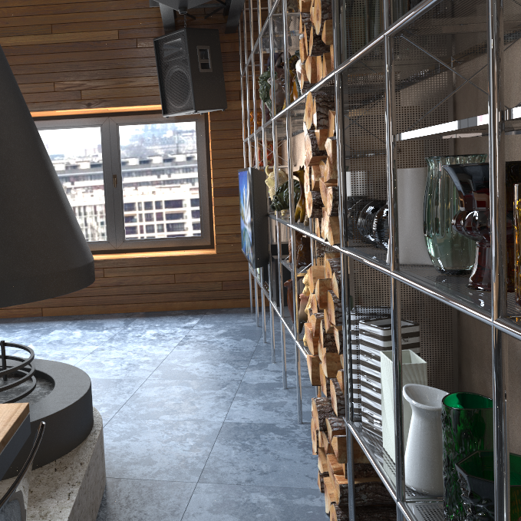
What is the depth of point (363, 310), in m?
2.240
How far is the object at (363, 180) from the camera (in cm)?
224.9
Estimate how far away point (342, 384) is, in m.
2.250
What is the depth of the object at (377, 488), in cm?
232.7
